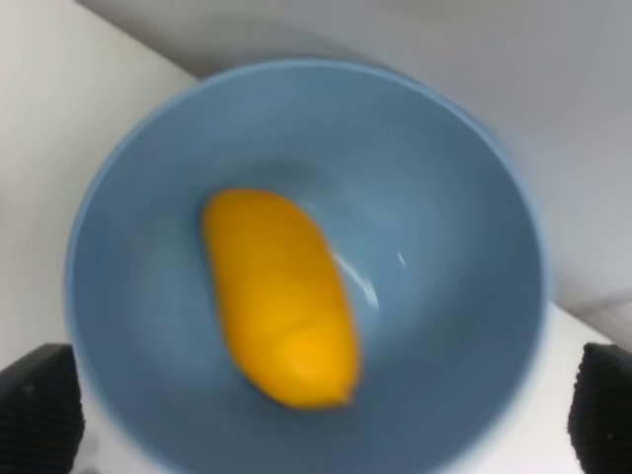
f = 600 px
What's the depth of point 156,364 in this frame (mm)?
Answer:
Roughly 268 mm.
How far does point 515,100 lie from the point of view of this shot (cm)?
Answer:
Roughly 25.8 cm.
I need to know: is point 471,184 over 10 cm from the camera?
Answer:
Yes.
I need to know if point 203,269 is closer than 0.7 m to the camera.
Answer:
Yes.
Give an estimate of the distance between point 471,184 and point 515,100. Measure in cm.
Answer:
Roughly 4.1 cm.
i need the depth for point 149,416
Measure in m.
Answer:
Roughly 0.236 m.
